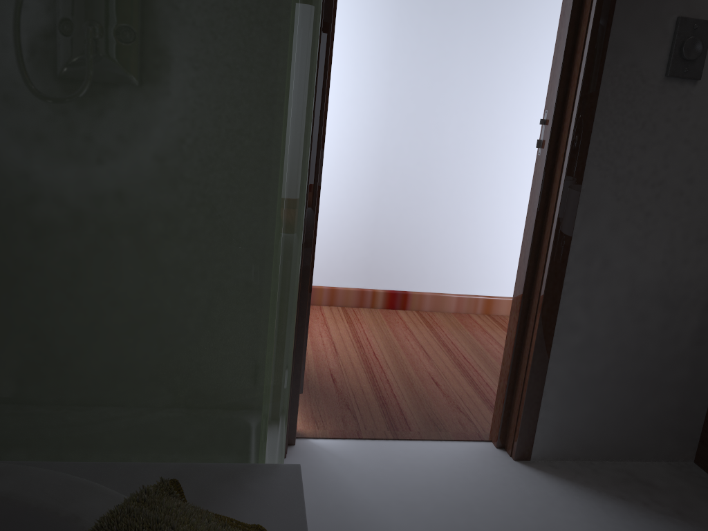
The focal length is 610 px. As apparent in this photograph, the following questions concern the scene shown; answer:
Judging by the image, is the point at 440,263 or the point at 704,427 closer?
the point at 704,427

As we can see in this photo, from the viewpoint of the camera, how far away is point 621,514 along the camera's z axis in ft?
5.88

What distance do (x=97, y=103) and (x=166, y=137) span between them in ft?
0.35

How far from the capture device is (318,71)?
1.63 m

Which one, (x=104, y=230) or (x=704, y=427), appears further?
(x=704, y=427)

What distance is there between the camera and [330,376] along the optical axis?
99.2 inches

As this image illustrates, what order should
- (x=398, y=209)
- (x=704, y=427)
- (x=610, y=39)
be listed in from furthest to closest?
1. (x=398, y=209)
2. (x=704, y=427)
3. (x=610, y=39)

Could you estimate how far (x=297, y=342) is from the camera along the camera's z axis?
6.21ft

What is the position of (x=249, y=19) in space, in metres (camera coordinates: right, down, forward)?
(-0.15, -0.36, 0.89)

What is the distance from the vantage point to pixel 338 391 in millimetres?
2387

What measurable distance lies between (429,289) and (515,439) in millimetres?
1576

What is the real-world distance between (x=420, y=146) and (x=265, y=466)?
8.32 feet

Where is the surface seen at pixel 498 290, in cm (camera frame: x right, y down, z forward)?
(85, 15, 360)

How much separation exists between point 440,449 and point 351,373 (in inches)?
24.6

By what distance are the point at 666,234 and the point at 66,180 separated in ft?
5.62

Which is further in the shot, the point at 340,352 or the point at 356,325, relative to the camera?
the point at 356,325

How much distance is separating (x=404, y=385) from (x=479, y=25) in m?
1.94

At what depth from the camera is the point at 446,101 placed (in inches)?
129

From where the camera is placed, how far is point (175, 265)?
961 millimetres

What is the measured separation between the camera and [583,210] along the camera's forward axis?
6.05 ft

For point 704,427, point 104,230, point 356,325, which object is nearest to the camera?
point 104,230

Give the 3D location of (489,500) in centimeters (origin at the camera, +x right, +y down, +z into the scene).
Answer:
(39, 69, 179)

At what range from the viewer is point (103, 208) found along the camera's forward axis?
924 mm
